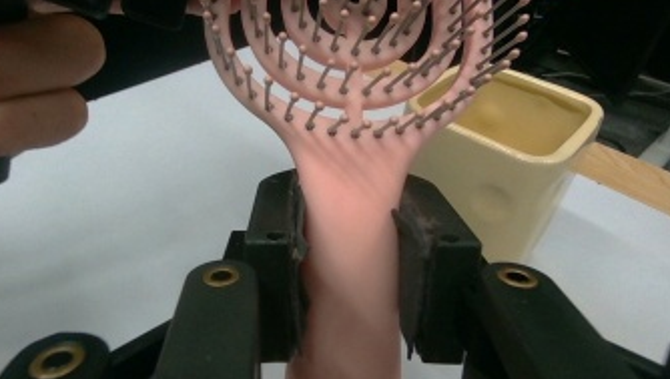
(1) Which is closer: the surface at x=652, y=151, the surface at x=366, y=345?
Solution: surface at x=366, y=345
(2) Guess how far the surface at x=390, y=313 is from the lens. Report lengths in m. Just the number.
Solution: 0.086
(3) How far into the scene is the surface at x=75, y=111, counting from the camera? Report lengths in m. Just the number.
Solution: 0.119
(4) Estimate the camera's range to the surface at x=277, y=301. Report lengths in m. Just the number.
Solution: 0.074
(5) i need the depth for the surface at x=213, y=129
Report lengths in m. Just the number.
Solution: 0.399
